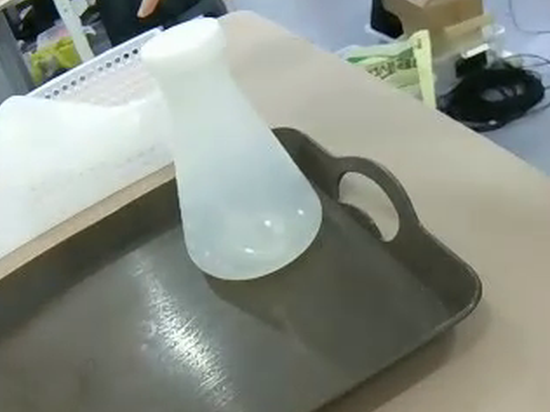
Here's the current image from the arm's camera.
Is the camera closer to pixel (516, 113) than to pixel (453, 219)? Reply YES or NO. Answer: NO
Which has the lower depth value, pixel (446, 16) or pixel (277, 0)? Answer: pixel (446, 16)
Checking: how far is pixel (289, 18) from my camera right now? In meters, please. Number only. Answer: 3.3
Give me the depth of pixel (502, 11). In meters, please. Number only. Answer: 2.7
